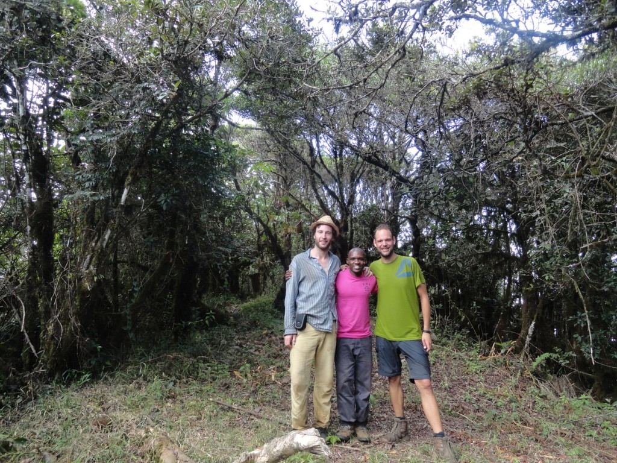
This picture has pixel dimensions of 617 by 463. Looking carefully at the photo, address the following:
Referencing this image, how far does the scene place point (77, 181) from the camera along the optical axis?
5777 millimetres

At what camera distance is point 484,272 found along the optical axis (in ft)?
29.9

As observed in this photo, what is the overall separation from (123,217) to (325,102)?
411cm

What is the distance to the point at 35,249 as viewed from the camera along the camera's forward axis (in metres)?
5.60

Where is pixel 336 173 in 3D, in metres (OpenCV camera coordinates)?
(0.65, -1.33, 9.95)

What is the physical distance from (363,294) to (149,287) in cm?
394

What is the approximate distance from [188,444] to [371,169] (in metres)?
7.11

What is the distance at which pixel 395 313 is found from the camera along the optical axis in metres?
4.11

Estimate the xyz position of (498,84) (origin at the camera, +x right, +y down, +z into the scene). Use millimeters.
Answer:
(2395, -1856, 5418)

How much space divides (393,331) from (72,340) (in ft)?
13.2

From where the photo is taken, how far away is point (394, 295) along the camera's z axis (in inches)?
162

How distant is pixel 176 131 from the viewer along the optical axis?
632 centimetres

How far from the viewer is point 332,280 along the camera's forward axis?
4.21m

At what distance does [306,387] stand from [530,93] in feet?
13.3

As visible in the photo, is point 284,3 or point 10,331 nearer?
point 10,331

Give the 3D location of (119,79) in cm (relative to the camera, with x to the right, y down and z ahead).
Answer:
(-242, -194, 552)

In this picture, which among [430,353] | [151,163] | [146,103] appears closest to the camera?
[146,103]

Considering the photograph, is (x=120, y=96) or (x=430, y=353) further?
(x=430, y=353)

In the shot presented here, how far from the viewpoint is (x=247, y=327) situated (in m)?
8.64

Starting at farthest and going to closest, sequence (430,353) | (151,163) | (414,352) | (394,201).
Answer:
(394,201) > (430,353) > (151,163) > (414,352)

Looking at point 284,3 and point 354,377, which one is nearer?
point 354,377

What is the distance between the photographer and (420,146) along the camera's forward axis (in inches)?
306

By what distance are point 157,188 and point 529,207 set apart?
5169 millimetres
